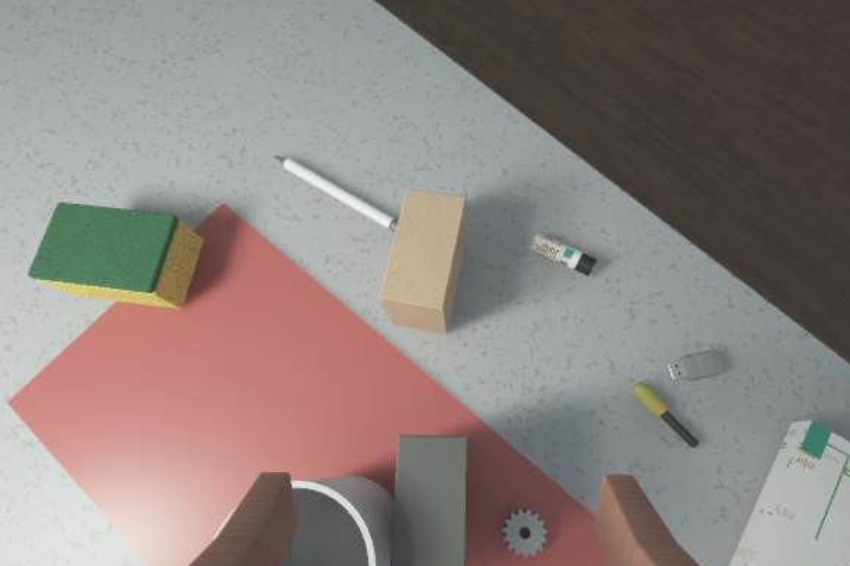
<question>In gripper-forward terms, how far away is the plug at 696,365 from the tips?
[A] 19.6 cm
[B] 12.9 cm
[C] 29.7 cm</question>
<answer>A</answer>
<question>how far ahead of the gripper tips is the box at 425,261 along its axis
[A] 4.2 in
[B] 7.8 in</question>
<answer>B</answer>
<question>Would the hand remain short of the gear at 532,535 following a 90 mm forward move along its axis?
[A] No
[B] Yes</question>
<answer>B</answer>
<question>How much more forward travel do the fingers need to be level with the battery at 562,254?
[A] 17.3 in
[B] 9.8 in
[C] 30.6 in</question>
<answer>B</answer>
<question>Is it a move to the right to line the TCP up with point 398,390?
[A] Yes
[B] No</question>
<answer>B</answer>
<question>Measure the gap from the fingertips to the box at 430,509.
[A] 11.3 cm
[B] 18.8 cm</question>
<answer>A</answer>
